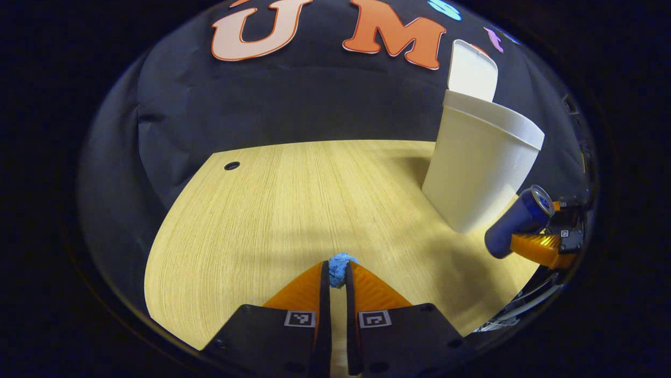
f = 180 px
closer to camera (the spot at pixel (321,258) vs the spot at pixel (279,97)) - the spot at pixel (321,258)
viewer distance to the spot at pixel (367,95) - 51 cm
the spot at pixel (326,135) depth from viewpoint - 59 cm
